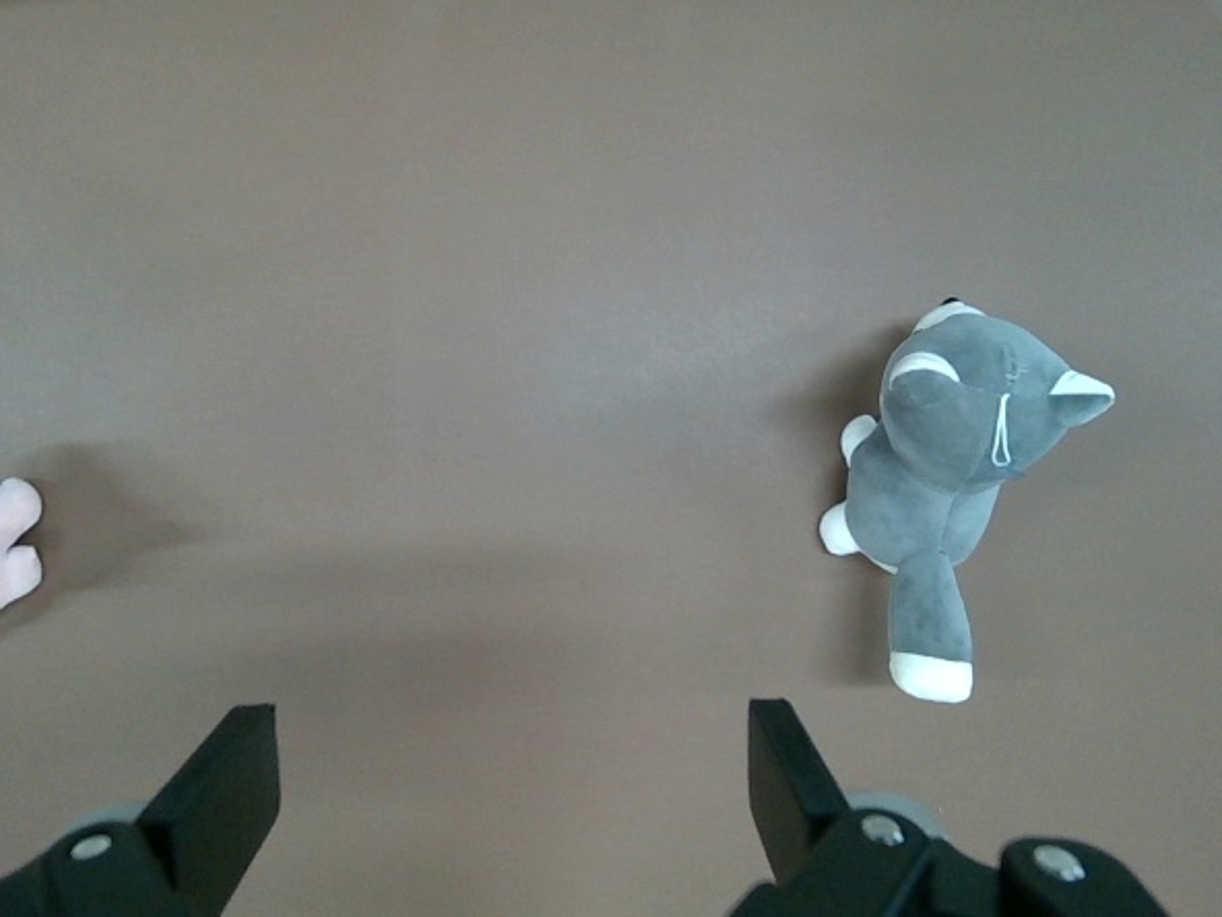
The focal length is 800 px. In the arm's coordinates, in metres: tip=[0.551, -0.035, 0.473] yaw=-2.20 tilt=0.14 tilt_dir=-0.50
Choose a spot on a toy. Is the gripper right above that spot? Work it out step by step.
Toy: at (977, 401)
Going straight down, the gripper lands at: (559, 512)
Gap right in the image: about 0.264 m
Gap up in the image: about 0.077 m
Image right, in the arm's axes = (cos(yaw), sin(yaw)) = (cos(-2.20), sin(-2.20)) = (-0.589, -0.808)
Image up, in the arm's axes = (-sin(yaw), cos(yaw)) = (0.808, -0.589)
Move = gap right * image right + gap up * image up = 0.264 * (-0.589, -0.808) + 0.077 * (0.808, -0.589) = (-0.093, -0.259) m
Goal = tip + move = (0.551, -0.035) + (-0.093, -0.259) = (0.458, -0.294) m
Distance to move = sqrt((-0.093)^2 + (-0.259)^2) = 0.275 m
Lined up (within 0.02 m)? 0.275 >= 0.02, so no
